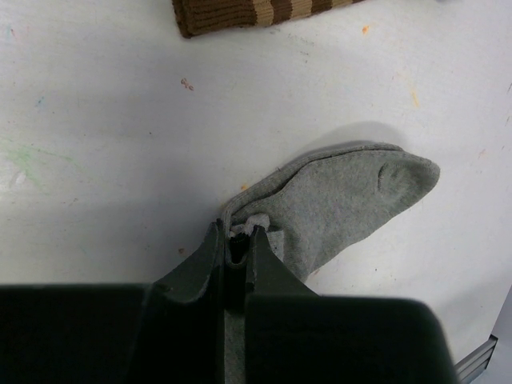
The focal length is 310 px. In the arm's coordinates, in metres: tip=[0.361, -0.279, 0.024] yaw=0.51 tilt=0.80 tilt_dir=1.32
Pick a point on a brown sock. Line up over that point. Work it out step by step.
Brown sock: at (198, 16)
Going straight down, the gripper lands at: (230, 223)
Gap right in the picture ≈ -0.020 m
Gap up in the picture ≈ 0.088 m
Picture right, in the arm's axes = (cos(yaw), sin(yaw)) = (cos(0.51), sin(0.51)) = (0.873, 0.488)
Picture up, in the arm's axes = (-sin(yaw), cos(yaw)) = (-0.488, 0.873)
Move = gap right * picture right + gap up * picture up = -0.020 * (0.873, 0.488) + 0.088 * (-0.488, 0.873) = (-0.060, 0.067) m
Goal = tip + move = (0.361, -0.279) + (-0.060, 0.067) = (0.301, -0.212) m
Length of the move = sqrt((-0.060)^2 + 0.067^2) = 0.090 m
Lined up before moving (within 0.02 m)? 0.090 >= 0.02, so no
